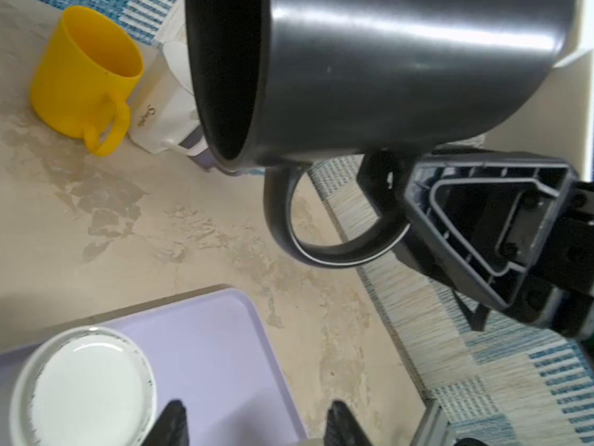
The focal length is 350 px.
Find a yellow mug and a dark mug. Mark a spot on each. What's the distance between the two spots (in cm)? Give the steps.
Yellow mug: at (88, 72), depth: about 31.7 cm
Dark mug: at (376, 30), depth: about 8.1 cm
Gap across the image: about 19.7 cm
Depth gap = 31.7 - 8.1 = 23.6 cm
Distance = sqrt(gap across the image^2 + depth gap^2) = sqrt(19.7^2 + 23.6^2) = 30.7 cm
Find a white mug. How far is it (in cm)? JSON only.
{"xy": [162, 103], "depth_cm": 39.2}
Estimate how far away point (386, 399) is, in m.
0.571
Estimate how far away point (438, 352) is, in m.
0.699
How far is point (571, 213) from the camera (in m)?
0.160
